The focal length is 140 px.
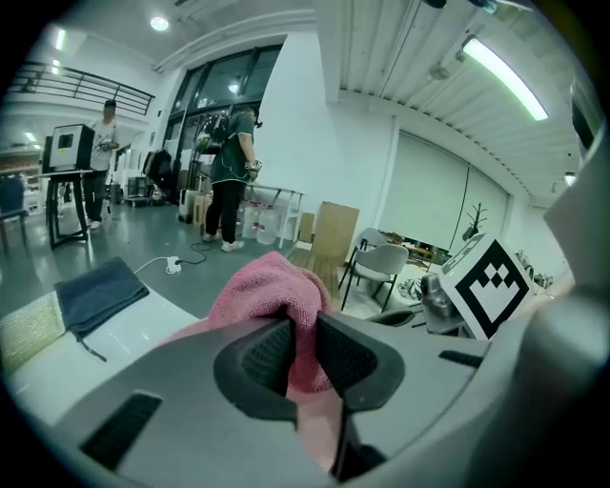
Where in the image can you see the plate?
(320, 433)

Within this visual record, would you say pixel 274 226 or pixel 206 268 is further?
pixel 274 226

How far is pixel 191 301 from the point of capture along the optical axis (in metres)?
0.696

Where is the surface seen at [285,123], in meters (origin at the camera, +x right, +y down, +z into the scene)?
(-0.310, -2.016, 2.048)

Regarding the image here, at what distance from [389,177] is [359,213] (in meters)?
0.779

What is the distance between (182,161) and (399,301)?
508.3cm

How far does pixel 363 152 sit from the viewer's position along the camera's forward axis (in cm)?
202.8

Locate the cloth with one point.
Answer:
(272, 291)

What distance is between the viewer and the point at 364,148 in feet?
6.584

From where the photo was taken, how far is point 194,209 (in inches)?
72.89

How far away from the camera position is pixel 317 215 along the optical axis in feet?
7.621

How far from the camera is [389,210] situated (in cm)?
226.2

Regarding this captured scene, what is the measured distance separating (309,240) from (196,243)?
5.339 ft

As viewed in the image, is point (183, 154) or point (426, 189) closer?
point (426, 189)

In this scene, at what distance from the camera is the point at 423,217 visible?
2.222m

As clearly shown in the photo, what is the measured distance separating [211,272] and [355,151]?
252.5cm

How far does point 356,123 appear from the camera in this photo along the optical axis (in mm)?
1921

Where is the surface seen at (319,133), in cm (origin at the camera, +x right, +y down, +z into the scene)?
(25.9, -176.6, 203.6)

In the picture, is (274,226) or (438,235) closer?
(274,226)
